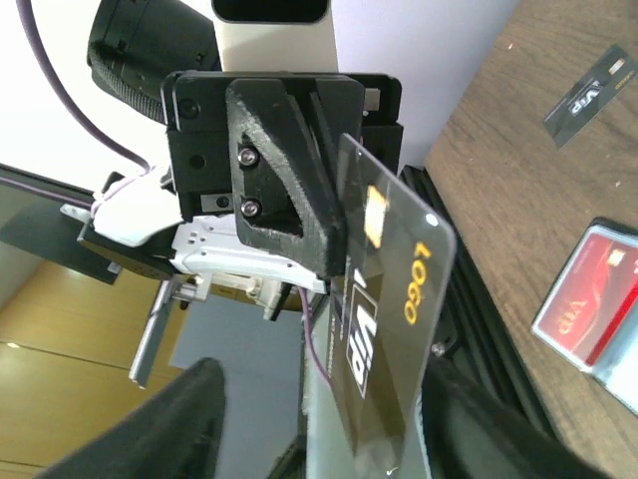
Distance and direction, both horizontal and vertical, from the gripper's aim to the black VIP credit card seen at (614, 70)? Right by 10.1 inches; up by 2.5 inches
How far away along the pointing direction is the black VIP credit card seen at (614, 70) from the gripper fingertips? ~11.9 inches
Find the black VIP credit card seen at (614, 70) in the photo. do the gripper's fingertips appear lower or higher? Lower
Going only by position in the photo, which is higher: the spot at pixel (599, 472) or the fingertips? The fingertips
